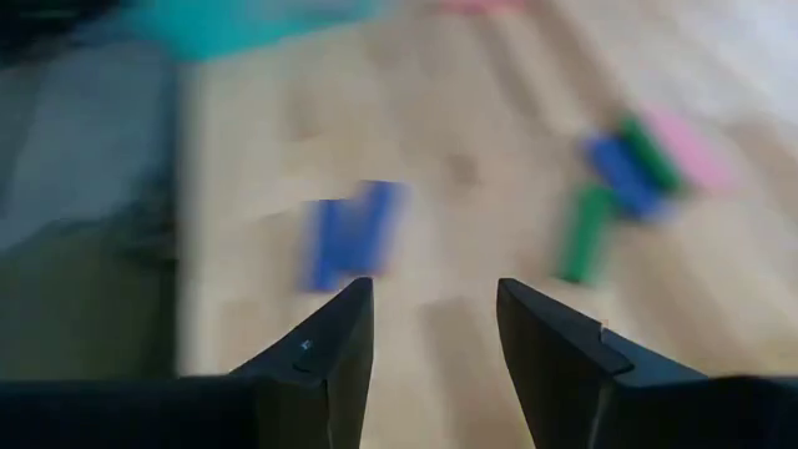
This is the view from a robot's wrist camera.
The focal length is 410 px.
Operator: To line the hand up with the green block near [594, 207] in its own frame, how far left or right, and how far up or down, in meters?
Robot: right 0.121 metres, then down 0.034 metres
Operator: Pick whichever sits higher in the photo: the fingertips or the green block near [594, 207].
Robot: the green block near [594, 207]
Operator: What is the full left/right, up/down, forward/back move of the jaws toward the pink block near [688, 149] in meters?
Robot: right 0.191 metres, then up 0.005 metres, then forward 0.195 metres
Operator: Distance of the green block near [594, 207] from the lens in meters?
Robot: around 0.287 metres
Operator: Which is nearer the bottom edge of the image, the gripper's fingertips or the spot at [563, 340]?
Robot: the spot at [563, 340]
